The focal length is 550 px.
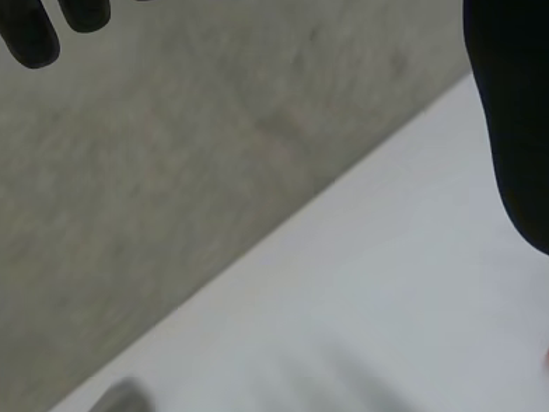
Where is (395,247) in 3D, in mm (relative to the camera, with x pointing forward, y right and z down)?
(467, 100, 34)

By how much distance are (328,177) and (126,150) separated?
0.253m

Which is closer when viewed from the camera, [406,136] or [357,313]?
[357,313]

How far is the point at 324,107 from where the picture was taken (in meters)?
0.690

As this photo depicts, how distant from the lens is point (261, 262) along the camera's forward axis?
62.0cm

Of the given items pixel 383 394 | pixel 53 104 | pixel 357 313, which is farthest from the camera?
pixel 53 104

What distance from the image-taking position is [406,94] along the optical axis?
2.377 feet

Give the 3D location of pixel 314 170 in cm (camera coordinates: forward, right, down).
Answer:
(69.8, 5.0, -4.6)

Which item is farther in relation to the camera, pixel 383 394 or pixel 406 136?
pixel 406 136

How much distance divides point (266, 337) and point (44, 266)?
29.3 centimetres

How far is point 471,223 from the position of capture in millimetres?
427

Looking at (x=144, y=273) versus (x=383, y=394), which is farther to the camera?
(x=144, y=273)

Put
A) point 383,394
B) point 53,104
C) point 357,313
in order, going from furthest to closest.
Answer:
point 53,104, point 357,313, point 383,394

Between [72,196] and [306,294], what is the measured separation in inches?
11.64

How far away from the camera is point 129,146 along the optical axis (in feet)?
2.039

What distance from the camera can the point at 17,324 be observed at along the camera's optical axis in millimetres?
610

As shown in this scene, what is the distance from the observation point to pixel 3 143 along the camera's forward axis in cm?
57.8

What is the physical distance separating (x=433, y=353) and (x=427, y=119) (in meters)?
0.417

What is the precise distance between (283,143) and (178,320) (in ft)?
0.805

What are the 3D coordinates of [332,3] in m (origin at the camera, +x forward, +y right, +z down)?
(0.675, 0.072, -0.252)

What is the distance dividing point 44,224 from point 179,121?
19.3 cm

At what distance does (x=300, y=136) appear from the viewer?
2.251 feet

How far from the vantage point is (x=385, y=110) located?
28.27 inches
